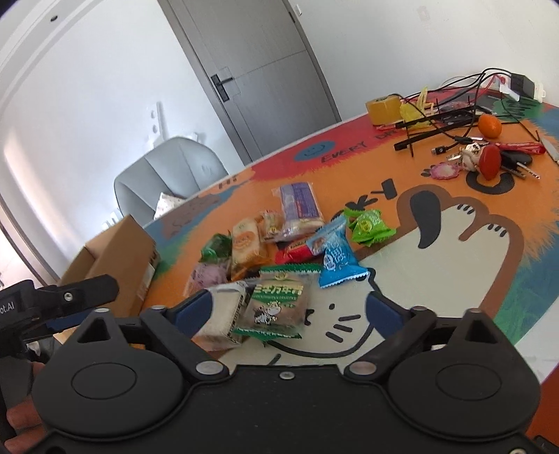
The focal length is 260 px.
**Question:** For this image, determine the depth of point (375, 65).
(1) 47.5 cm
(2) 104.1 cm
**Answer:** 2

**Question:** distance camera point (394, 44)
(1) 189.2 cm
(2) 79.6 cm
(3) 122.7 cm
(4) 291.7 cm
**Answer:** 2

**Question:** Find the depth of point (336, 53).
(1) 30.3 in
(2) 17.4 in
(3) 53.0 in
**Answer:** 3

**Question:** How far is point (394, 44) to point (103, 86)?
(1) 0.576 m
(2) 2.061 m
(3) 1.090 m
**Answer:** 2

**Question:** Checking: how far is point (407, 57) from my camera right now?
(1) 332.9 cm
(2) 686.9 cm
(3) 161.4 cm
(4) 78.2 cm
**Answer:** 4

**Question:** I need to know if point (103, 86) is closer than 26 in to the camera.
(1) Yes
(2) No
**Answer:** 2

